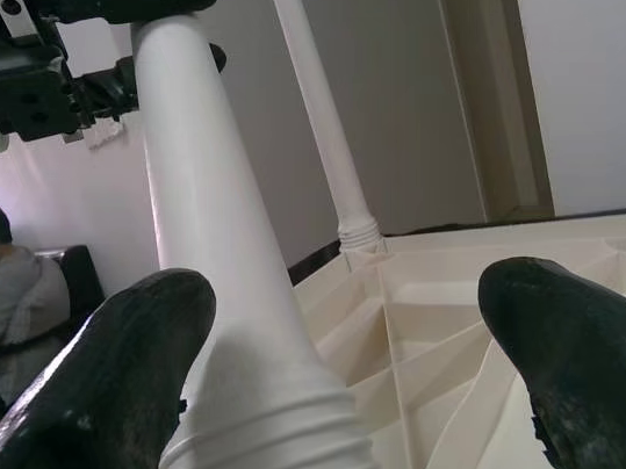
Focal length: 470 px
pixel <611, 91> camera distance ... 453 mm
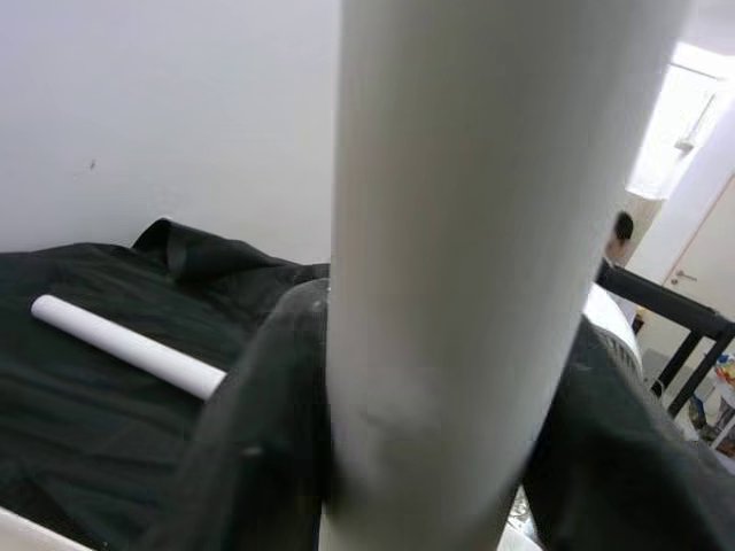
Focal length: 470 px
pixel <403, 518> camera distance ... 62 mm
